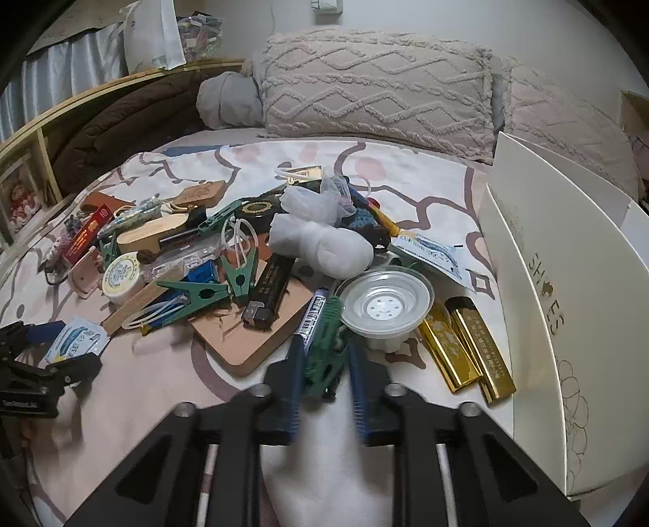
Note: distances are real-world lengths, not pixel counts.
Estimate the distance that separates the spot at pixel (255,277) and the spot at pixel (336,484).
~14.3 centimeters
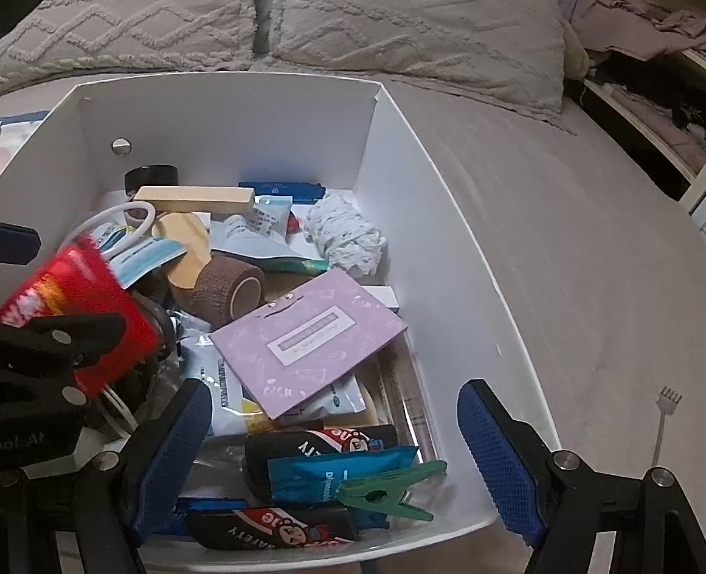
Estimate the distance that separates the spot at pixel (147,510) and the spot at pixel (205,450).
~12.6 centimeters
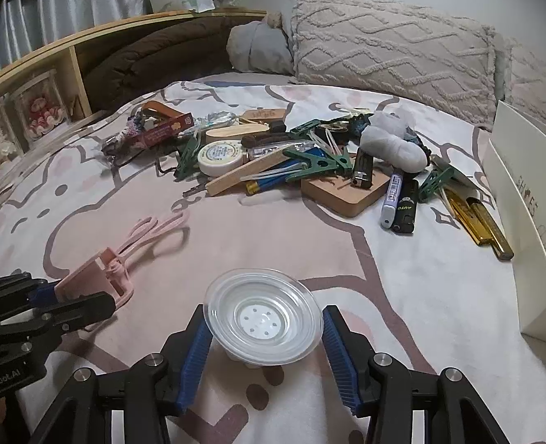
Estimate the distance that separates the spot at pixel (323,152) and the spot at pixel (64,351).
~28.4 centimeters
